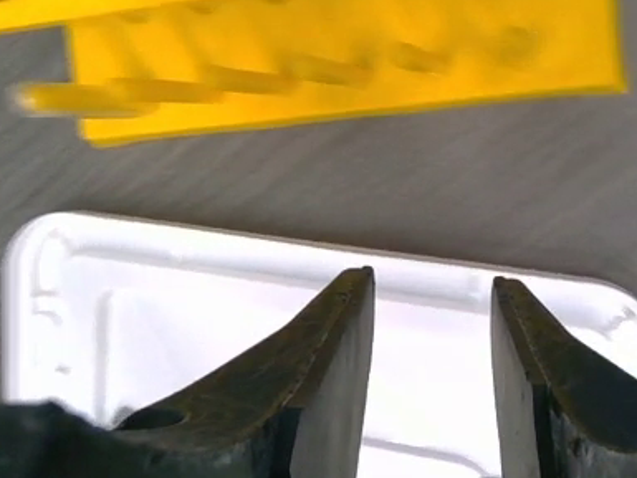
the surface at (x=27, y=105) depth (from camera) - 0.254 metres
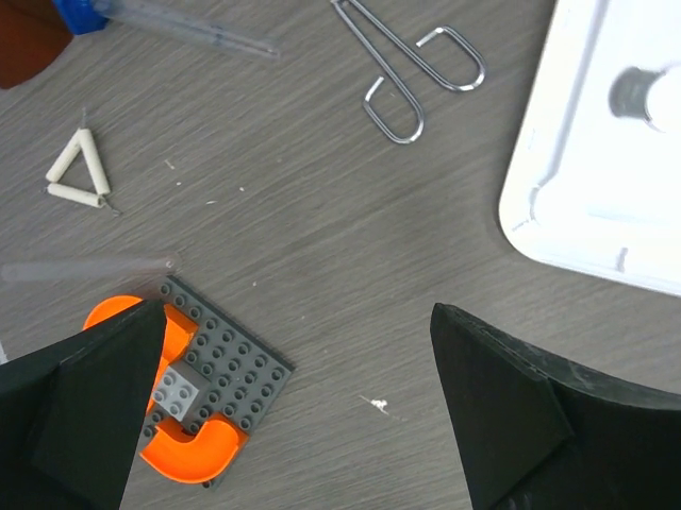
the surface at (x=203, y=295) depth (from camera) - 0.360 metres
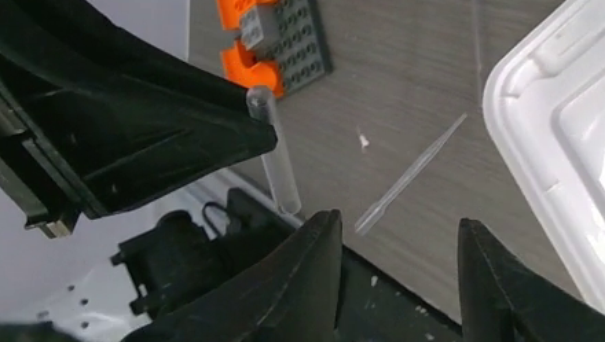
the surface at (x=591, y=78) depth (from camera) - 0.305 metres
